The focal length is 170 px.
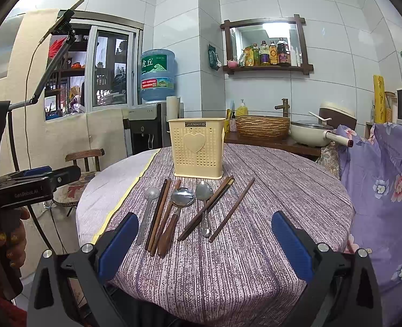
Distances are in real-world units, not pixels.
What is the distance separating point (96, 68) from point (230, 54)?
1.126 metres

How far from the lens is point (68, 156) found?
0.730m

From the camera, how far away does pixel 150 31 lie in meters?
1.109

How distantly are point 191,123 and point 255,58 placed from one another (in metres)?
1.113

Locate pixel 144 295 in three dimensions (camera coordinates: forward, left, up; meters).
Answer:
(0.133, 0.064, -0.147)

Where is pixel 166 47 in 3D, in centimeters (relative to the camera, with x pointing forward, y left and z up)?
(112.0, 29.6, 97.1)

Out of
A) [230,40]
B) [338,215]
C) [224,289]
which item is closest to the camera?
[224,289]

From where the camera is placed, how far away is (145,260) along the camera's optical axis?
7.08 inches

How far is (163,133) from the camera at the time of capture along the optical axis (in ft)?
3.468

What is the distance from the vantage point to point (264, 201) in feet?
1.027

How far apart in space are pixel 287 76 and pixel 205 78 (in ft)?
2.193

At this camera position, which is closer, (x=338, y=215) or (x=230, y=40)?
(x=338, y=215)

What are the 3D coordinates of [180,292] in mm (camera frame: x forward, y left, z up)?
(137, 23, -138)

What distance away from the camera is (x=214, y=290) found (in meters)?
0.137

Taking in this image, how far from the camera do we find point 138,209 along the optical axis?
0.298 m

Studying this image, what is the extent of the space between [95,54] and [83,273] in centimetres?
136.2

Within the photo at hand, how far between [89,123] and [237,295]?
3.826 ft

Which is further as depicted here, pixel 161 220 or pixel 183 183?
pixel 183 183

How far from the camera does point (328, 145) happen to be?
716 millimetres

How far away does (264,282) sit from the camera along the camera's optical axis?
0.461ft

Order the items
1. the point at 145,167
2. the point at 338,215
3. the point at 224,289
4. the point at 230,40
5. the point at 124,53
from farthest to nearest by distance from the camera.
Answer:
the point at 230,40 > the point at 124,53 > the point at 145,167 > the point at 338,215 > the point at 224,289

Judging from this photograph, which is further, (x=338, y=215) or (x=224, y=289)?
(x=338, y=215)

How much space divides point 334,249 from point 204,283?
0.627 ft
